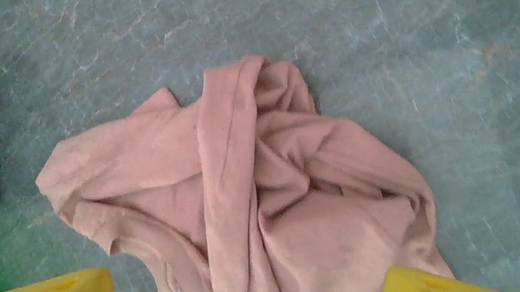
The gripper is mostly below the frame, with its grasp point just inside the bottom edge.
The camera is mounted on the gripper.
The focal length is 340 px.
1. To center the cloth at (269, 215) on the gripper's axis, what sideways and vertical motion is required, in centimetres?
Right 1.7 cm, then down 7.8 cm
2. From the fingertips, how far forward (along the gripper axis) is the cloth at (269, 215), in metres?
0.139 m
